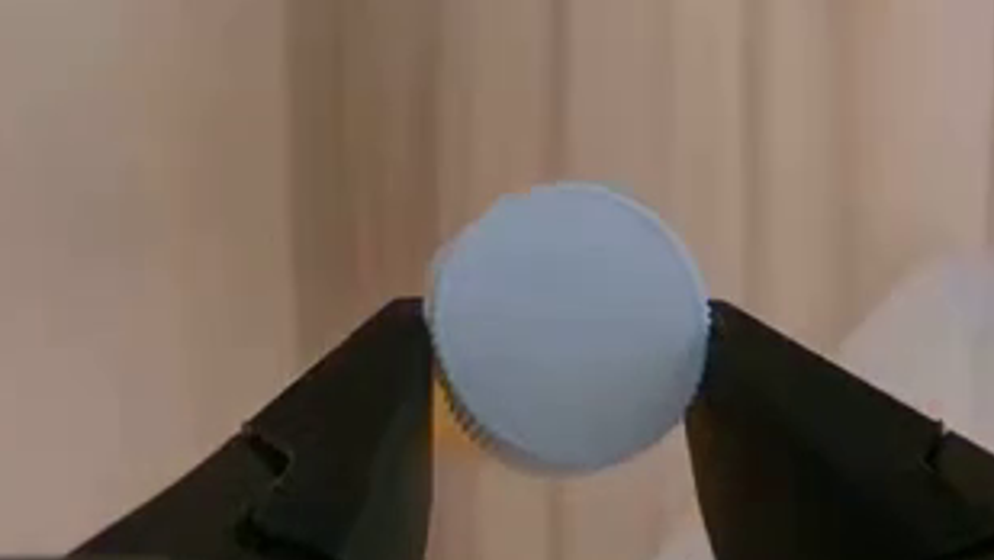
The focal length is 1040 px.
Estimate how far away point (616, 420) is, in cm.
8.7
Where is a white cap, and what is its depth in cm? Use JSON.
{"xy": [567, 297], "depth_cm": 9.0}
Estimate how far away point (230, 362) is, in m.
0.192
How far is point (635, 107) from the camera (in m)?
0.202
